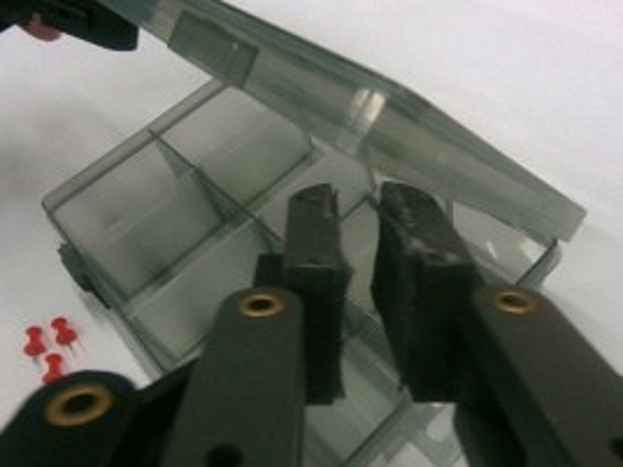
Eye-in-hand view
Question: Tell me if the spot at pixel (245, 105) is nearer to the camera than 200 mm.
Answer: no

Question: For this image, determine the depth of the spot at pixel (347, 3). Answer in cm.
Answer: 37.5 cm

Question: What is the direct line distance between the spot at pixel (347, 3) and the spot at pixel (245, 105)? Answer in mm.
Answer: 139 mm

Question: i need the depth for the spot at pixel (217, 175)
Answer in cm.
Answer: 24.8 cm

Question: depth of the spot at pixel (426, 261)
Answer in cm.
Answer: 8.2 cm

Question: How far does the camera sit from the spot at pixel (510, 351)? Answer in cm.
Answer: 6.6 cm

